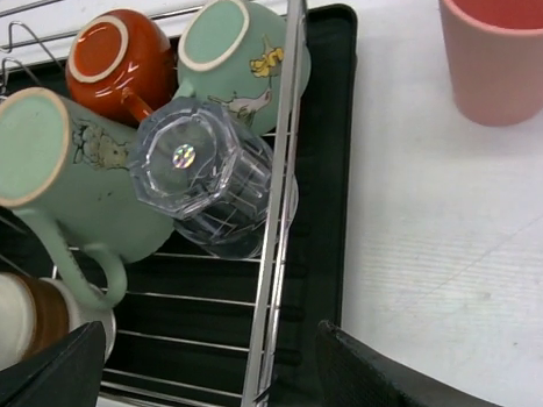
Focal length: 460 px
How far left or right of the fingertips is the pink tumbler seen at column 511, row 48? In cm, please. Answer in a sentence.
I need to move sideways to line up with the pink tumbler seen at column 511, row 48, and the move is 14.5 cm to the right.
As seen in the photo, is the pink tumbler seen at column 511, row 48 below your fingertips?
No.
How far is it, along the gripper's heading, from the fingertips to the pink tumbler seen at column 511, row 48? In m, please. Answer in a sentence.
In the gripper's forward direction, the gap from the tips to the pink tumbler seen at column 511, row 48 measures 0.136 m.
